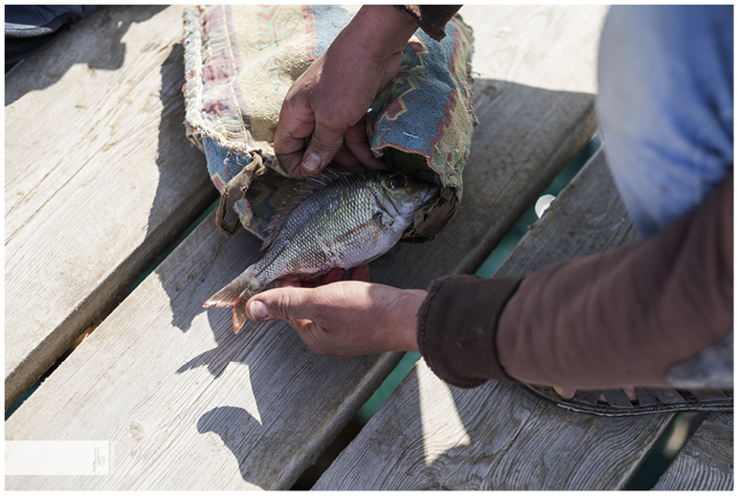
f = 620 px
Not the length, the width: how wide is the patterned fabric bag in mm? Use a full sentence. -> From the image, the width of the patterned fabric bag is estimated at 287 millimetres.
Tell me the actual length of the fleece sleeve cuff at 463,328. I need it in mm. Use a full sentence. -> Tip to tip, the fleece sleeve cuff at 463,328 measures about 92 millimetres.
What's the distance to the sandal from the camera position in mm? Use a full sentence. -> The sandal sits 662 millimetres from the camera.
